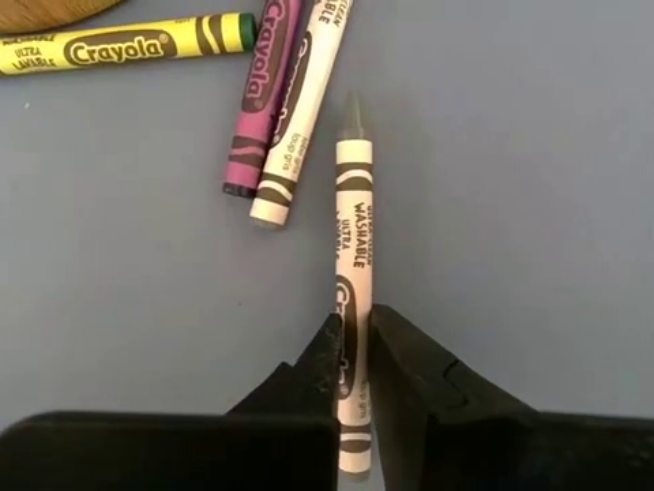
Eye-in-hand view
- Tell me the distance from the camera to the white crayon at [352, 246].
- ~0.100m
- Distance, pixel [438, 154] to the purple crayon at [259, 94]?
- ~0.044m
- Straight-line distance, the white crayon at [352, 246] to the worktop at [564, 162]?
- ~0.054m
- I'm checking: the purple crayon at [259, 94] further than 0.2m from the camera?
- No
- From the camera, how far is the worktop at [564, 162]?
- ~0.107m
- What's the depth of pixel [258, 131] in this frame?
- ~0.103m
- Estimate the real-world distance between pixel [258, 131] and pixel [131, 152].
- ~0.035m
